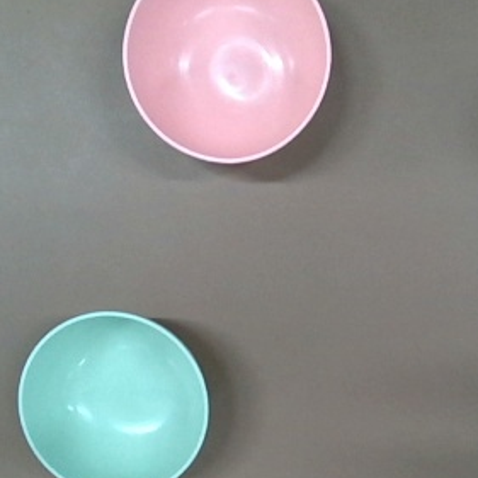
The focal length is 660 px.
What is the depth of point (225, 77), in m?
0.467
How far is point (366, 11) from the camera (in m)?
0.468
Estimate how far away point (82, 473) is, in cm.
47.7
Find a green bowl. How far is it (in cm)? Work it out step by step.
Position in the image: (113, 404)
Endpoints: (19, 404), (208, 404)
Span in pixels = 208 - 19 = 189 px
Real span ≈ 13.3 cm
Distance = focal length · real span / span in pixels = 660 · 13.3 / 189 = 46.4 cm
